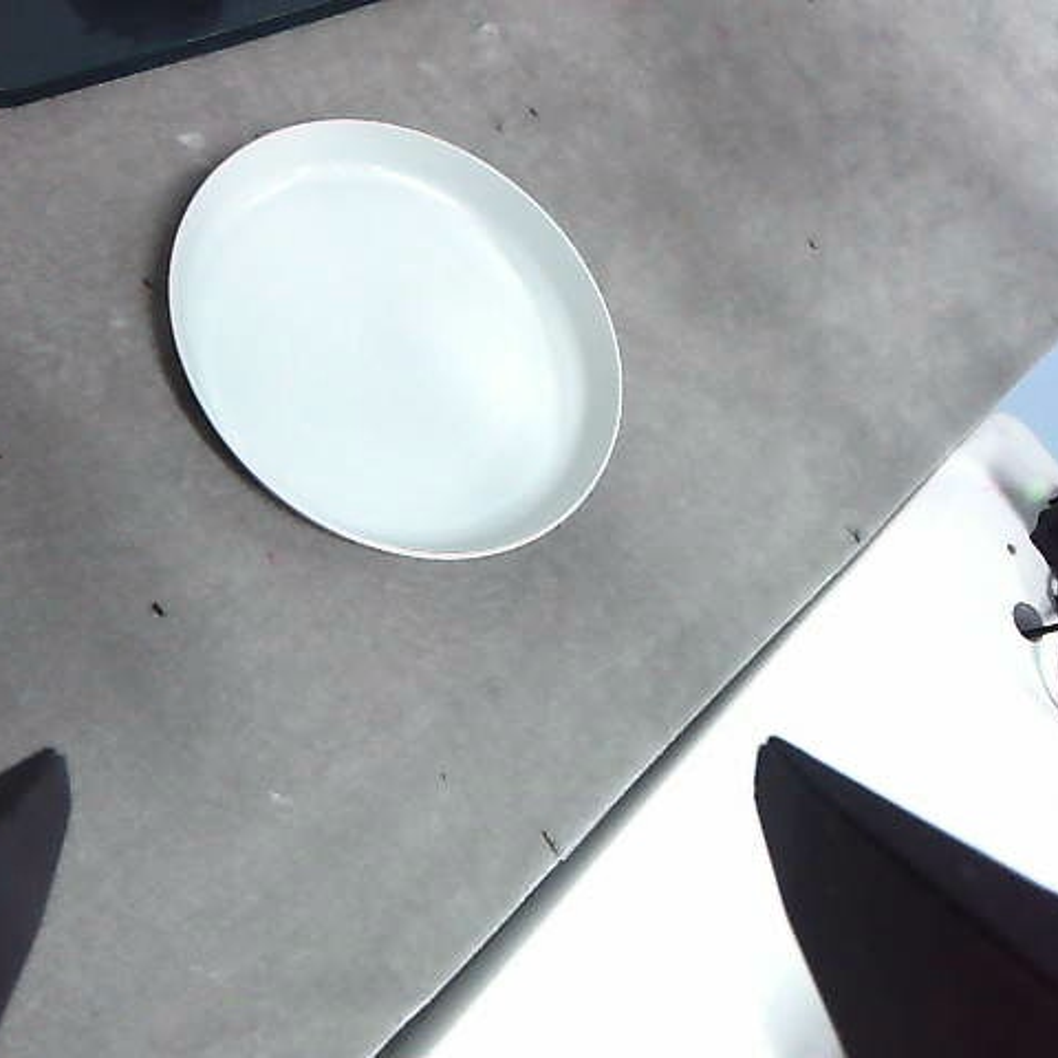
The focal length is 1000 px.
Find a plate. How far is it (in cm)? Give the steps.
Location: (393, 331)
Opposite edges: (197, 192), (592, 488)
Span in the image = sqrt((592 - 197)^2 + (488 - 192)^2) = 494 px
True span ≈ 18.9 cm
Depth = focal length * true span / span in the image = 1000 * 18.9 / 494 = 38.3 cm
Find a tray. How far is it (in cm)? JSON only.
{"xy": [27, 45], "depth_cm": 37.3}
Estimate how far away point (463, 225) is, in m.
0.430
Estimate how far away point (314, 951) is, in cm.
31.5
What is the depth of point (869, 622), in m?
0.454
